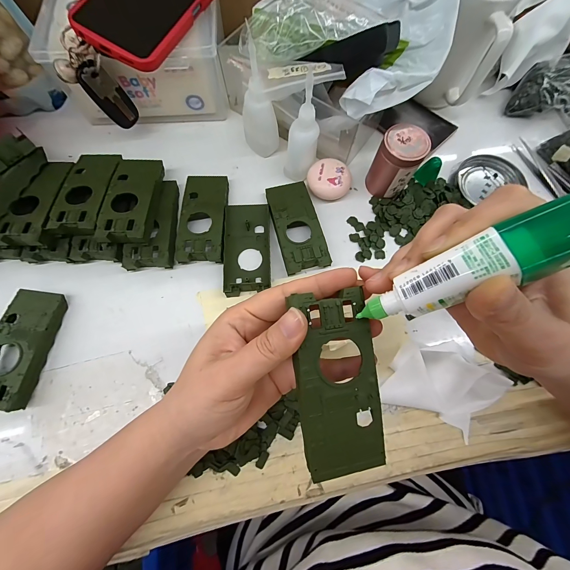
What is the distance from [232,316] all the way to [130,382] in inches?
6.16

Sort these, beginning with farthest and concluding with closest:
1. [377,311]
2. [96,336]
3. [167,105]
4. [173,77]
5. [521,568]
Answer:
1. [167,105]
2. [173,77]
3. [96,336]
4. [521,568]
5. [377,311]

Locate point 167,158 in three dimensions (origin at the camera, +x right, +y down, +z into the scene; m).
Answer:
(-0.139, -0.149, 0.328)

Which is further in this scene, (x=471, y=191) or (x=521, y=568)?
(x=471, y=191)

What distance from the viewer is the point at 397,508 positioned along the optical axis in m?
0.282

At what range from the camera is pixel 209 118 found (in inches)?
13.97

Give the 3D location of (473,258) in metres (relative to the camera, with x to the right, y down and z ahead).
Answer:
(0.080, -0.011, 0.118)

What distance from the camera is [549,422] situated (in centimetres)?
24.6

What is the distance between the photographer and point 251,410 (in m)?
0.186

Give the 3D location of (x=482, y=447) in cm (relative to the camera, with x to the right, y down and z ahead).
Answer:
(17.5, 14.4, 24.6)

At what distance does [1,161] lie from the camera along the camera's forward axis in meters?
0.270

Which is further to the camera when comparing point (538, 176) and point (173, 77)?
point (538, 176)

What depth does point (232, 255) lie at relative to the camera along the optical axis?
29.7cm

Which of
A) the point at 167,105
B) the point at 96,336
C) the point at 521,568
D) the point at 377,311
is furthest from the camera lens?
the point at 167,105

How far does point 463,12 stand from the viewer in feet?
0.914

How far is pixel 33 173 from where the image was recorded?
28.6 cm

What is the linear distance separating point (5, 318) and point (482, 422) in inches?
17.65

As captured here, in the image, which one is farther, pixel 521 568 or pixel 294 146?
pixel 294 146

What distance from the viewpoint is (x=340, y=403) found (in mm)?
157

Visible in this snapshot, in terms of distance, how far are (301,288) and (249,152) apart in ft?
0.813

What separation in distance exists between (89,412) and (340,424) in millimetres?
233

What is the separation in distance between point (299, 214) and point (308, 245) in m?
0.039

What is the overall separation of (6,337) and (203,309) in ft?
0.579
